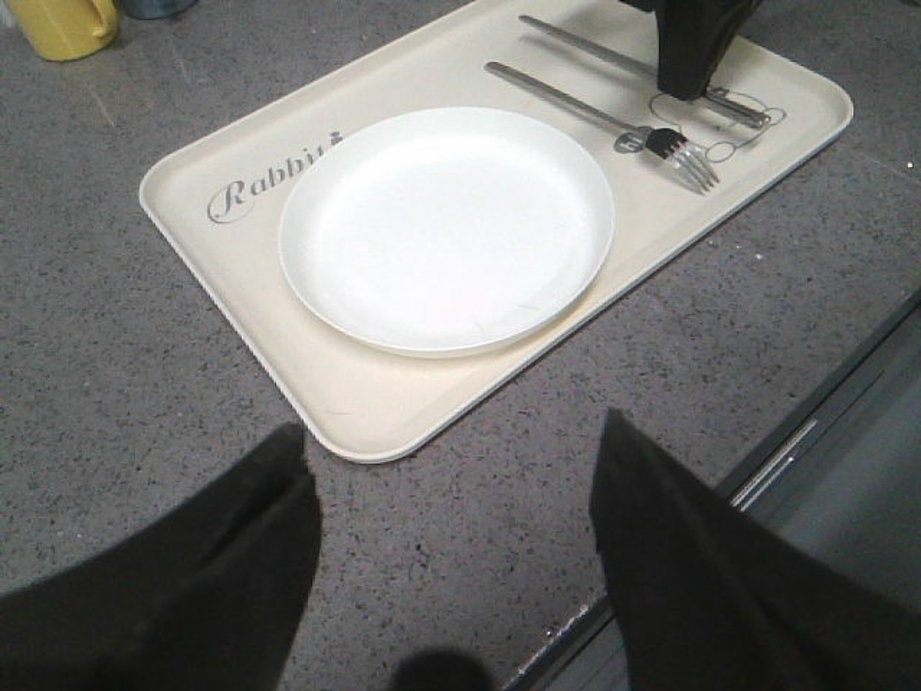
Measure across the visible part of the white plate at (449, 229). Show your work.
Physical size ~ 18.0 cm
Edge pixels: (281, 232), (612, 232)
Apparent size = 612 - 281 = 331 px
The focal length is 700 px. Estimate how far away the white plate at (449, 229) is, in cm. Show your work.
Depth = focal length * physical size / apparent size = 700 * 18.0 / 331 = 38.1 cm
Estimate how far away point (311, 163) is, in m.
0.45
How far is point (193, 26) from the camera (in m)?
0.57
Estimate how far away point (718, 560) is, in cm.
8.0
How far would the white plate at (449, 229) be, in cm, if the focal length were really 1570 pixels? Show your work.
Depth = focal length * physical size / apparent size = 1570 * 18.0 / 331 = 85.4 cm
